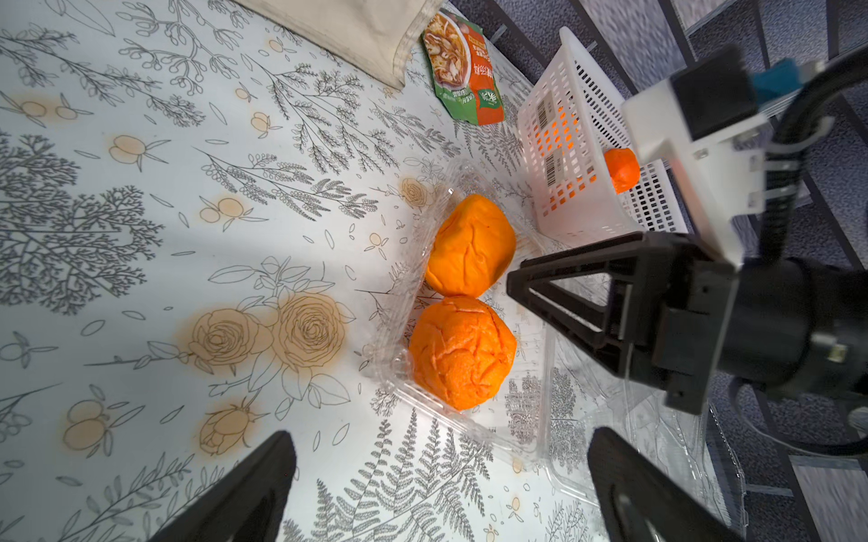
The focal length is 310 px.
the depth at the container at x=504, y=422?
~25.4 centimeters
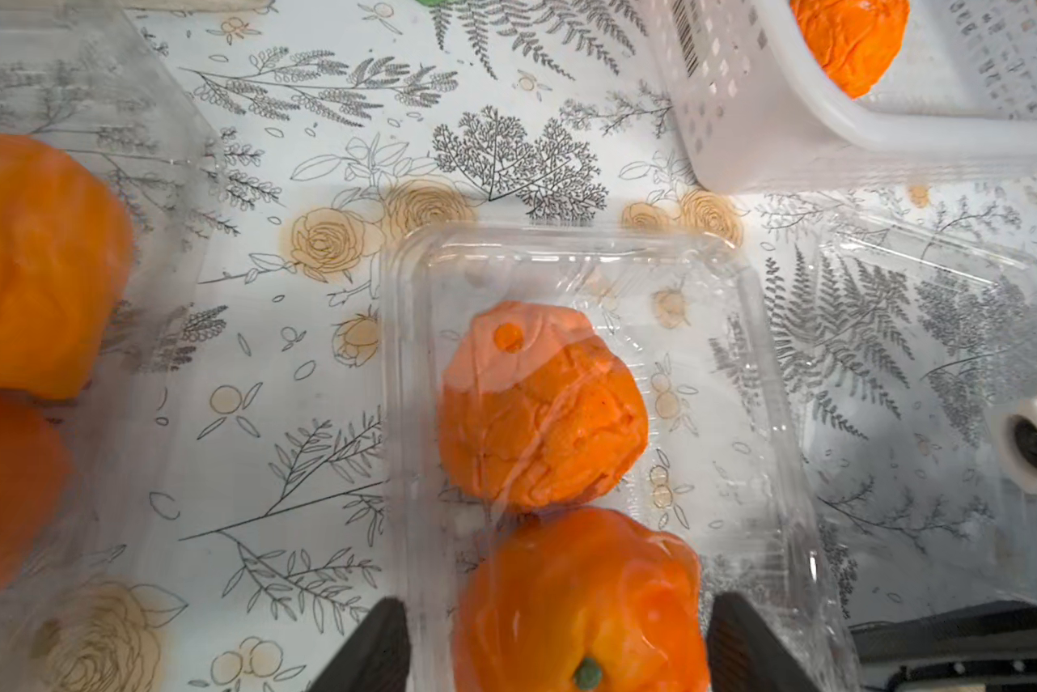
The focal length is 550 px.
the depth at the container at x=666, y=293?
~26.2 centimeters
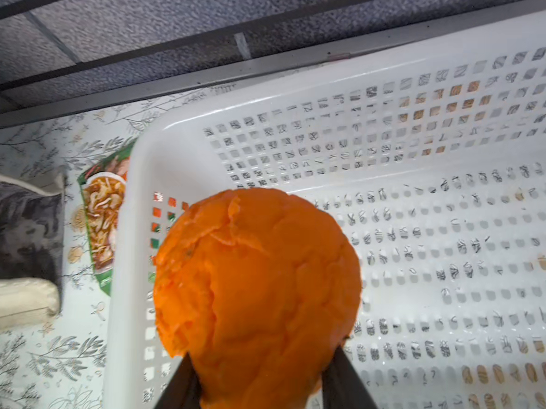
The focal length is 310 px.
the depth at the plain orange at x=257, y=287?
~8.1 centimeters
